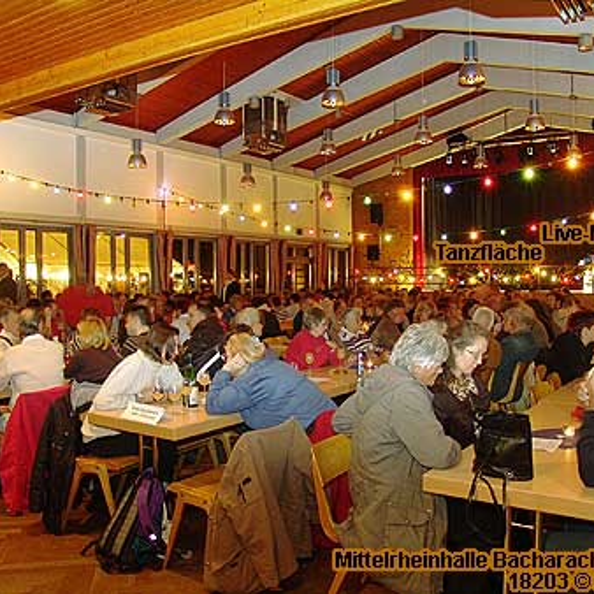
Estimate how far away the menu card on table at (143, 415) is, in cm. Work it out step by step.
Endpoints: (124, 408), (163, 417)
Real size ≈ 23.0 cm
Size in the image = √((163 − 124)² + (417 − 408)²) = 40 px
Focal length ≈ 670 px
Depth = focal length × real size ÷ size in the image = 670 × 23.0 ÷ 40 = 385.2 cm
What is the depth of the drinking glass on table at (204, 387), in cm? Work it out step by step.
Endpoints: (201, 371), (205, 405)
Real size ≈ 24.4 cm
Size in the image = √((205 − 201)² + (405 − 371)²) = 34 px
Depth = focal length × real size ÷ size in the image = 670 × 24.4 ÷ 34 = 480.8 cm
